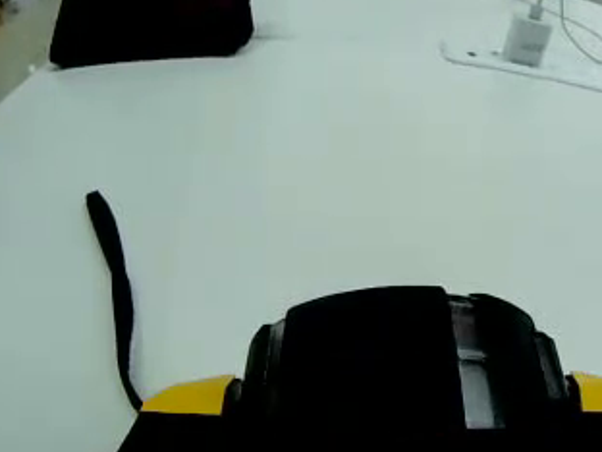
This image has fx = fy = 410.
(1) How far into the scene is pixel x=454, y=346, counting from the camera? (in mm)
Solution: 78 millimetres.
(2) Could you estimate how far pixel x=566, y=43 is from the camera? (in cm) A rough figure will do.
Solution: 46 centimetres.
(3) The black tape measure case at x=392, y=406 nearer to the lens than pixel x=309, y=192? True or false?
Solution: True.
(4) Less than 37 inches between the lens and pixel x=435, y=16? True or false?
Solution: True.
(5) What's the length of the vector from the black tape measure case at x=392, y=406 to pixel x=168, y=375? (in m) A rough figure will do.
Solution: 0.12 metres.
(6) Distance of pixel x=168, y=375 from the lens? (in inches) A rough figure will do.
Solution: 6 inches.
